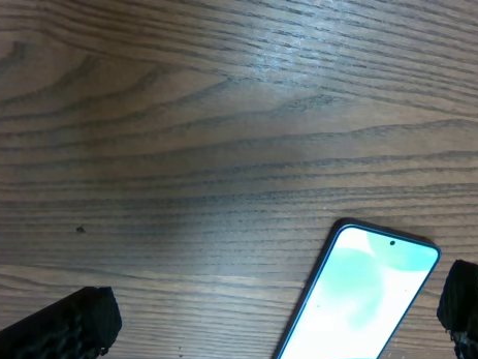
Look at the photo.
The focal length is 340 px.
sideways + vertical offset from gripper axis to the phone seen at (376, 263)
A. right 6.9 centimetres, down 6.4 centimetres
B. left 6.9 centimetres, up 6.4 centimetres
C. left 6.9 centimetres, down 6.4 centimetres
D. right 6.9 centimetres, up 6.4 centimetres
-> A
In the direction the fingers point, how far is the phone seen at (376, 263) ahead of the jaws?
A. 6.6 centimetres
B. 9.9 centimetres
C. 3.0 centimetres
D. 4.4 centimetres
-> B
